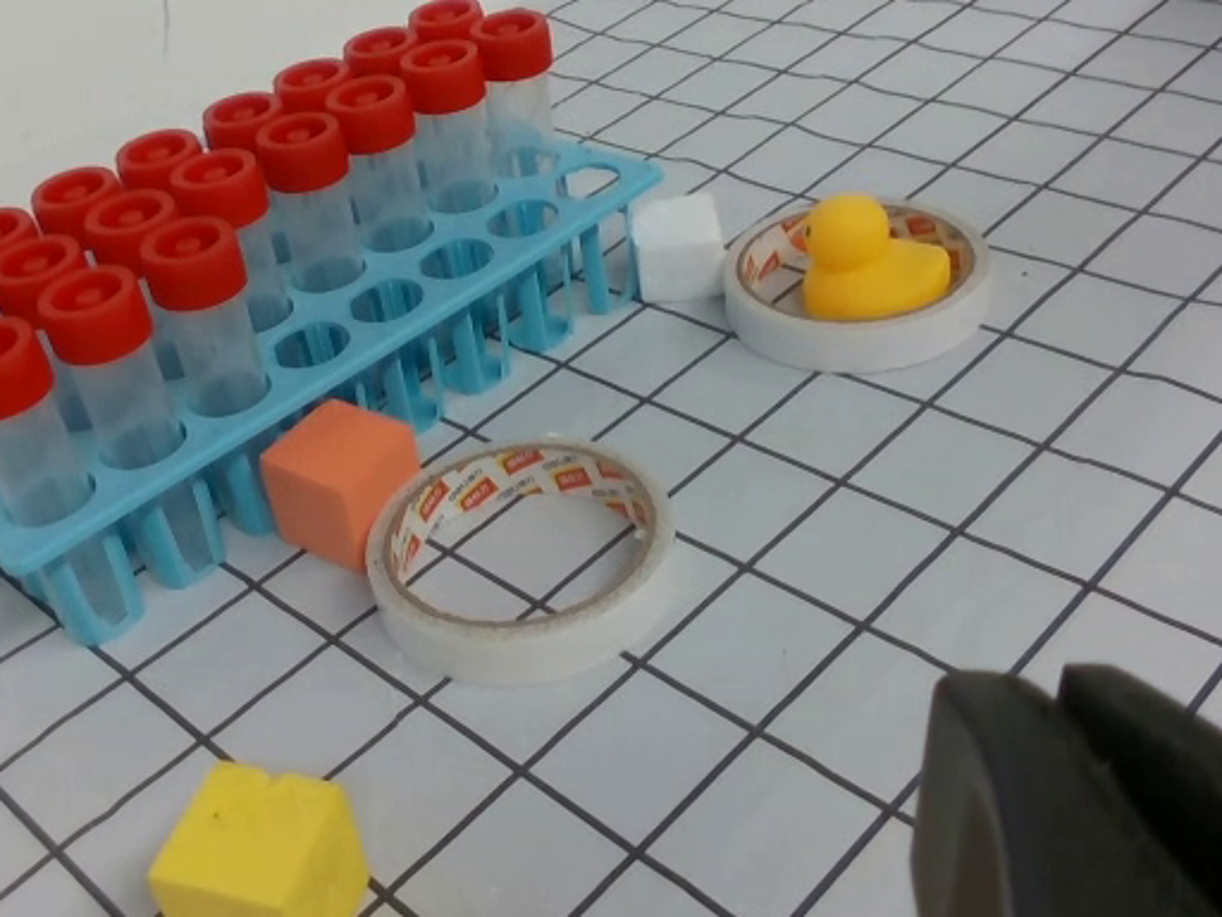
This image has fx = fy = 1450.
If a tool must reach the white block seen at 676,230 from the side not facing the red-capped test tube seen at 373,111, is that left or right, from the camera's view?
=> right
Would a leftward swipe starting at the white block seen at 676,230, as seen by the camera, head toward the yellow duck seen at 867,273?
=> no
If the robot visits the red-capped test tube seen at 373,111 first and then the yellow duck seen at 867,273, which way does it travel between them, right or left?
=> right
